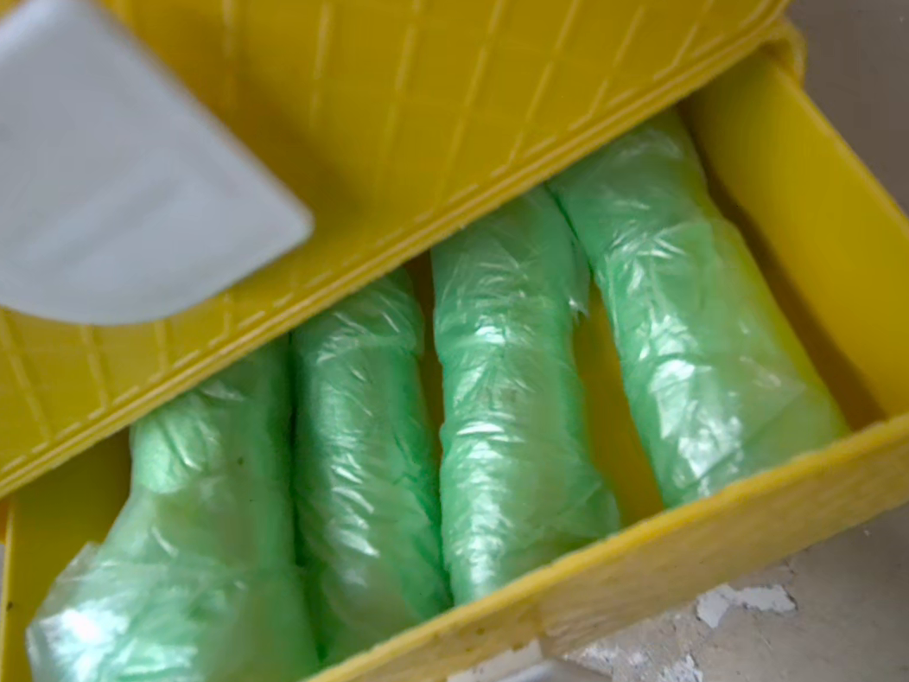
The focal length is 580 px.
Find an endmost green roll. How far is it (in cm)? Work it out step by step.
Location: (734, 408)
Edge pixels: (613, 336), (758, 273)
Size in the image = √((758 − 613)² + (336 − 273)²) = 158 px
Real size ≈ 3.1 cm
Depth = focal length × real size ÷ size in the image = 580 × 3.1 ÷ 158 = 11.4 cm
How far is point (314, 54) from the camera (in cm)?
6.9
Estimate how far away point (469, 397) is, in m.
0.121
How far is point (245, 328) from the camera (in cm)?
10.1
